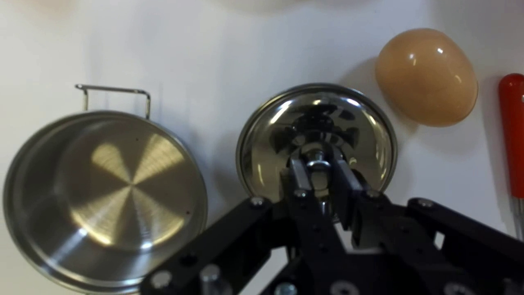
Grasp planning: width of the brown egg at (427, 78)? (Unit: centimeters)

5.9 centimeters

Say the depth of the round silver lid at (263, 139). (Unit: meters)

0.174 meters

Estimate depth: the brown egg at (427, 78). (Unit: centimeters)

15.7 centimeters

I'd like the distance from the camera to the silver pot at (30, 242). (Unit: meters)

0.154 meters

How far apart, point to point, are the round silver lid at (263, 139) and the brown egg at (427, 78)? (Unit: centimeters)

9.2 centimeters

